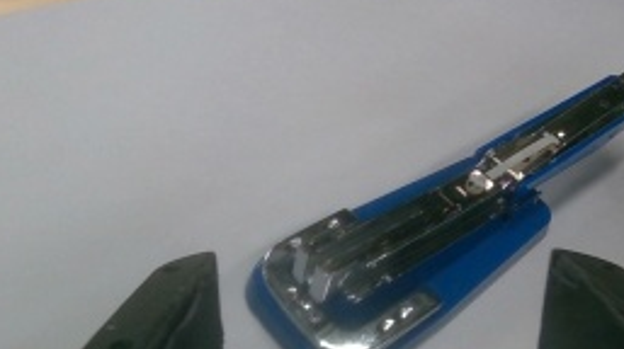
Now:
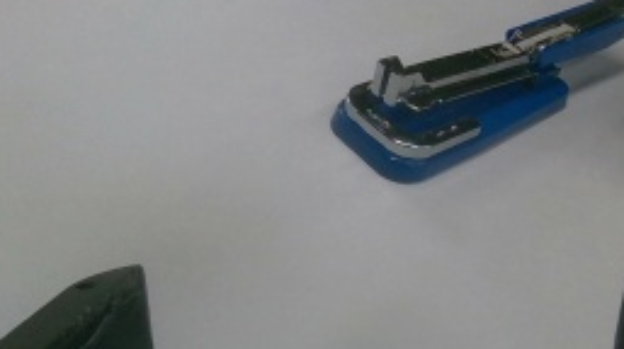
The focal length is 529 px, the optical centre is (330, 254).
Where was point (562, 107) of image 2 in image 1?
[543, 236]
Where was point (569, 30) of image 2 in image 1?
[553, 142]
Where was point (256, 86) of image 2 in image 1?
[152, 233]
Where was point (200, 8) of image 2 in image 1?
[89, 102]
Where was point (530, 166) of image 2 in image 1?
[505, 339]
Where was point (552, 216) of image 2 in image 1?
out of view
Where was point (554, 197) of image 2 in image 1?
out of view
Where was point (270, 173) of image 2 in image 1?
out of view
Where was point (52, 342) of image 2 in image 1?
on the gripper
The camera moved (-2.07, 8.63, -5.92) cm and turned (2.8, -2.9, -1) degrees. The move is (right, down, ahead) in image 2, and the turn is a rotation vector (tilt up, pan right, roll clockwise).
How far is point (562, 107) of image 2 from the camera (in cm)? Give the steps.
Same point in image 1: (543, 236)
Lens distortion: small
With the camera's turn undone = (543, 236) rotated by (-2.8, 2.9, 1) degrees = (575, 266)
Disparity in y = 266 − 107 = 159 px
Pixels from centre = 266 − 254 = 12 px
Depth = (focal length × move down − pixels from centre × move ahead) ÷ disparity = (529 × 8.63 − 12 × (-5.92)) ÷ 159 = (4565.27 − (-71.04)) ÷ 159 = 4636.31 ÷ 159 = 29.2 cm
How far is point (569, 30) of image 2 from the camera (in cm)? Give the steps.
Same point in image 1: (553, 142)
Lens distortion: small
With the camera's turn undone = (553, 142) rotated by (-2.8, 2.9, 1) degrees = (585, 171)
Disparity in y = 171 − 30 = 141 px
Pixels from centre = 171 − 254 = -83 px
Depth = (focal length × move down − pixels from centre × move ahead) ÷ disparity = (529 × 8.63 − (-83) × (-5.92)) ÷ 141 = (4565.27 − 491.36) ÷ 141 = 4073.91 ÷ 141 = 28.9 cm
